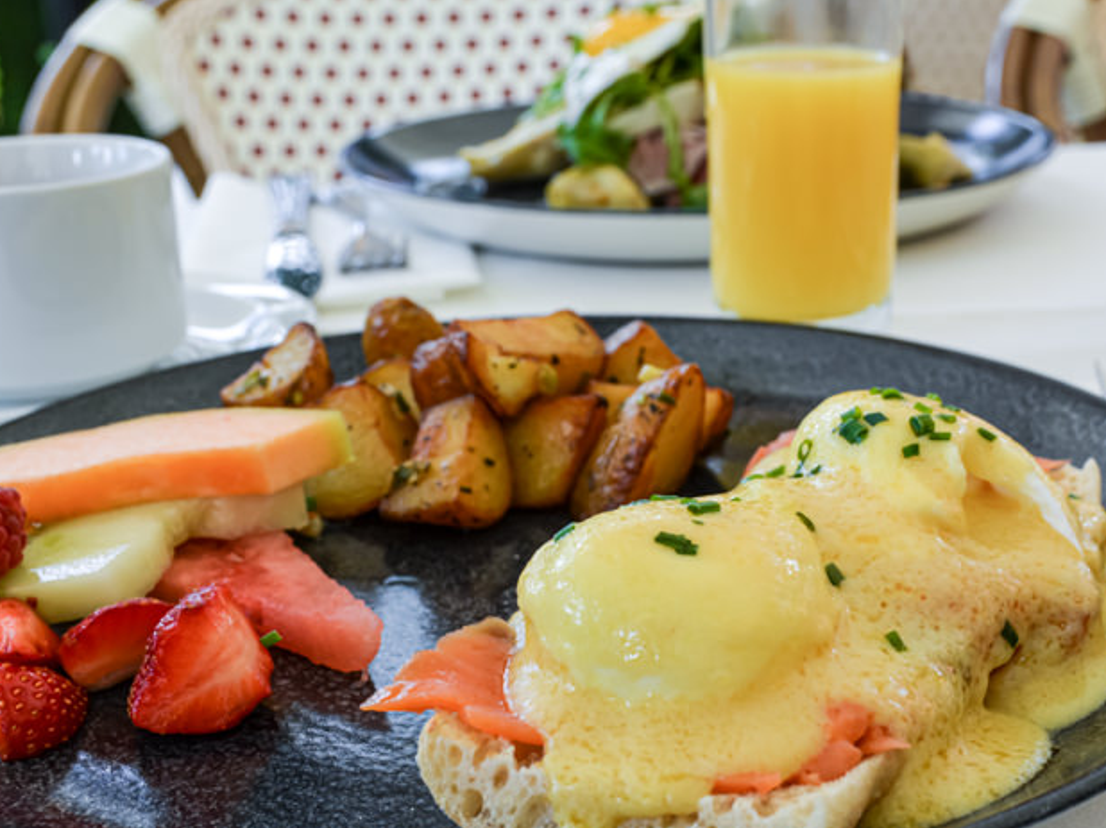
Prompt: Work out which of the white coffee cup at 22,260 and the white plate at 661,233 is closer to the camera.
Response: The white coffee cup.

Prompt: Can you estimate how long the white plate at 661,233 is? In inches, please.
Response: I'd say 9.7 in.

